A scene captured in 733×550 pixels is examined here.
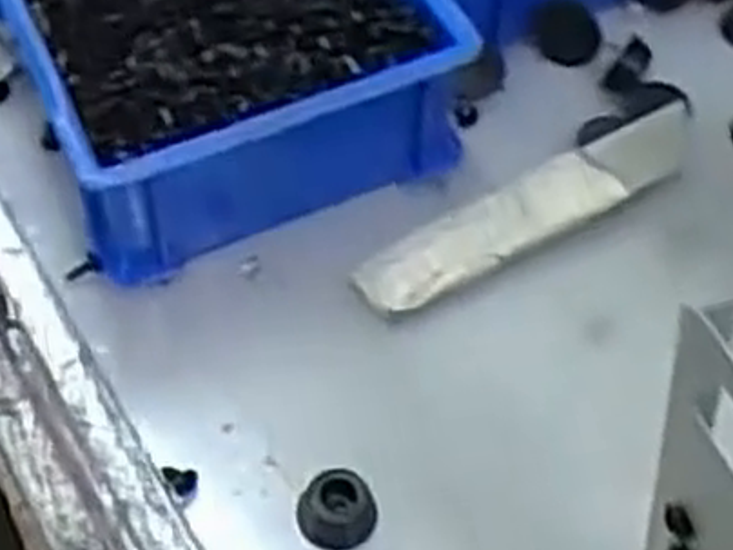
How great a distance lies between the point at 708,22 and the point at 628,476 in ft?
0.702

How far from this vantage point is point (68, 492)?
1.465ft

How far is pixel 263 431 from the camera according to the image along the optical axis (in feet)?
1.531

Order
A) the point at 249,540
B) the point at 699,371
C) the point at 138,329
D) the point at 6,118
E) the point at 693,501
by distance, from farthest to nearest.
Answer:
the point at 6,118, the point at 138,329, the point at 249,540, the point at 693,501, the point at 699,371

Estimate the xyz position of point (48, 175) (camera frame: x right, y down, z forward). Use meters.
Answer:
(-0.121, -0.038, 0.523)

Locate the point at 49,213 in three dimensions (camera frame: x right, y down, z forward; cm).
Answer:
(-11.7, -2.3, 51.2)

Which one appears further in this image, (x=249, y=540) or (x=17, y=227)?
(x=17, y=227)

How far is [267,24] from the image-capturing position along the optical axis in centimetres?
50.2

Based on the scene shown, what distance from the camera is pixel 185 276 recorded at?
19.49 inches

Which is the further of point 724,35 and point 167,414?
point 724,35

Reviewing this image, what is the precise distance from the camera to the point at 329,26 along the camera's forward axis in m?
0.495

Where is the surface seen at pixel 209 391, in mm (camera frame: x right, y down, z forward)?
(-53, 39, 472)

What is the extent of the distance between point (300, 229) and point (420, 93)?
0.067 meters

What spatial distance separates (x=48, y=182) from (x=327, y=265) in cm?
11.3

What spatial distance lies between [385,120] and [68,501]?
6.71 inches

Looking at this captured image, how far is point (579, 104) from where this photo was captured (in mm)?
541

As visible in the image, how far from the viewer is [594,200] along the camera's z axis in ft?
1.661

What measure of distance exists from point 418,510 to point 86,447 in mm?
111

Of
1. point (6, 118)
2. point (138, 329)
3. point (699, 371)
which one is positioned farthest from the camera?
point (6, 118)

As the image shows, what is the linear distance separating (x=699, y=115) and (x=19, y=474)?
0.928ft

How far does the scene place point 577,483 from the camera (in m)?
0.456

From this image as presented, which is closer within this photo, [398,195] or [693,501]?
[693,501]

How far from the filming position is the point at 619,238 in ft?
1.645
